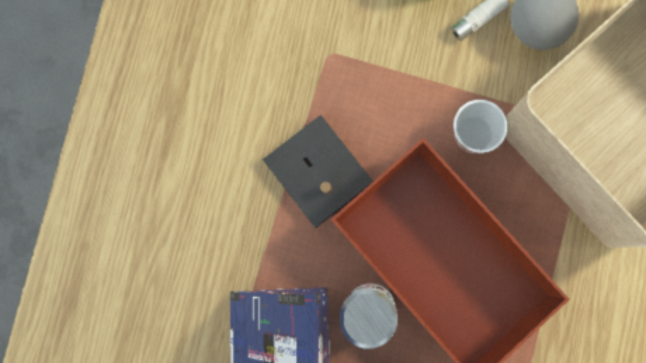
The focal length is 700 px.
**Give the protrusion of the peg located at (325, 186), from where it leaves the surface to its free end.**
2.3 centimeters

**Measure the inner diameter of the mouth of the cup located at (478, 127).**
5.2 centimeters

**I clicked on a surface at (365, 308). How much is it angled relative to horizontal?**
0°

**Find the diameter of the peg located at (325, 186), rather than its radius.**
1.1 centimeters

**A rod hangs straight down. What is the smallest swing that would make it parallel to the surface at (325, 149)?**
90°

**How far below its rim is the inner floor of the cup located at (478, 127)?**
5.1 centimeters

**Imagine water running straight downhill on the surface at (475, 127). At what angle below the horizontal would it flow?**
1°

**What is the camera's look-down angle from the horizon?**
82°

